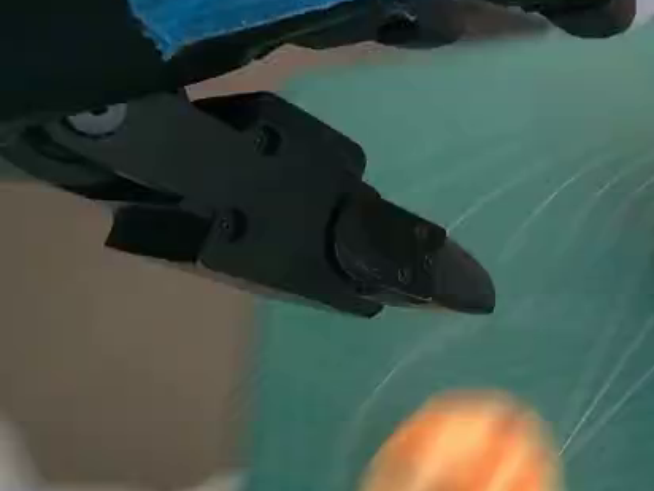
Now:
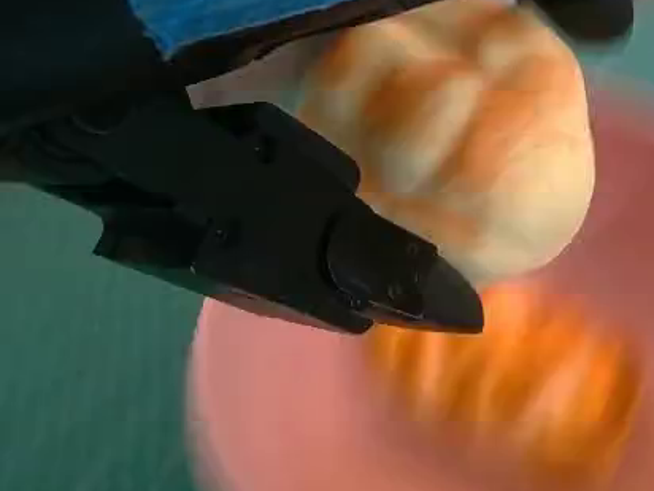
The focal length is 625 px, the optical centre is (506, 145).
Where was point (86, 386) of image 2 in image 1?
[472, 184]
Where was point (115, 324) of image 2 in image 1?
[479, 150]
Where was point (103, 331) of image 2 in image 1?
[473, 153]
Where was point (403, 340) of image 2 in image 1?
out of view
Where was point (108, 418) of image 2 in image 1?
[496, 205]
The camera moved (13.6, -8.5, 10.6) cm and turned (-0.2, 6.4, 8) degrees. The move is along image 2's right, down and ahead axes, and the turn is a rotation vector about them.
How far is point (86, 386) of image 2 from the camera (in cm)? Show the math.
Same point in image 1: (472, 184)
Lens distortion: small
With the camera's turn undone = (472, 184) rotated by (0.2, -6.4, -8) degrees = (407, 192)
Shift in x = 407 - 86 = 321 px
Pixels from centre = 407 - 506 = -99 px
Depth = (focal length * move right - pixels from centre * move ahead) / shift = (625 * 13.6 - (-99) * 10.6) / 321 = (8500 - (-1049.4)) / 321 = 9549.4 / 321 = 29.7 cm
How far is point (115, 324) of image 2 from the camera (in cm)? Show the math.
Same point in image 1: (479, 150)
Lens distortion: small
With the camera's turn undone = (479, 150) rotated by (0.2, -6.4, -8) degrees = (409, 157)
Shift in x = 409 - 115 = 294 px
Pixels from centre = 409 - 506 = -97 px
Depth = (focal length * move right - pixels from centre * move ahead) / shift = (625 * 13.6 - (-97) * 10.6) / 294 = (8500 - (-1028.2)) / 294 = 9528.2 / 294 = 32.4 cm
